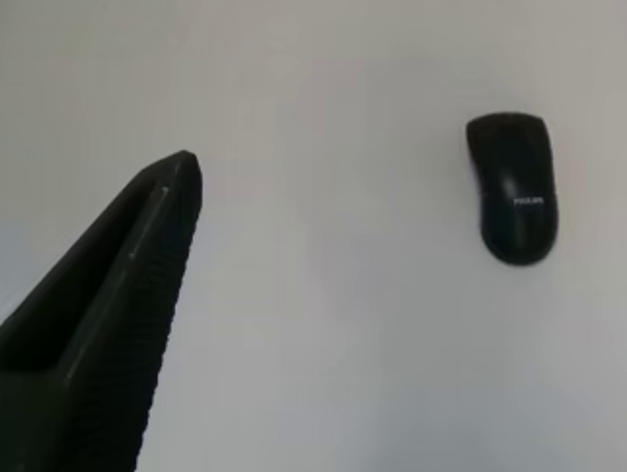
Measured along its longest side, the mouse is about 0.11 m.
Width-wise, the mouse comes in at 0.05 m.
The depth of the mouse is 0.43 m.
